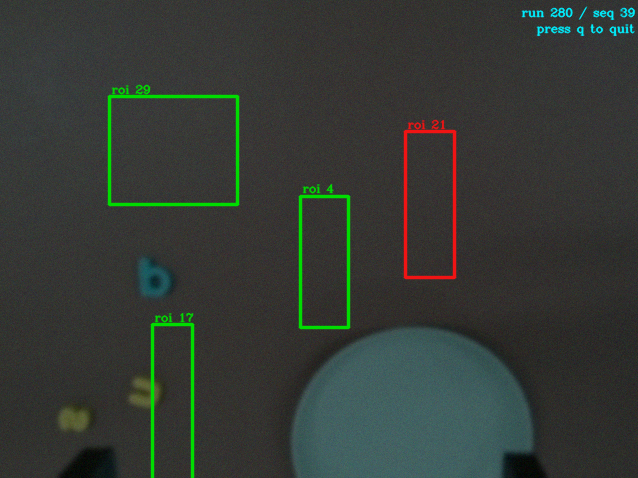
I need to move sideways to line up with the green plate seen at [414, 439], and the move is 2.5 inches to the right.
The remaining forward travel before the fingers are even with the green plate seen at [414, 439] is 14.8 inches.
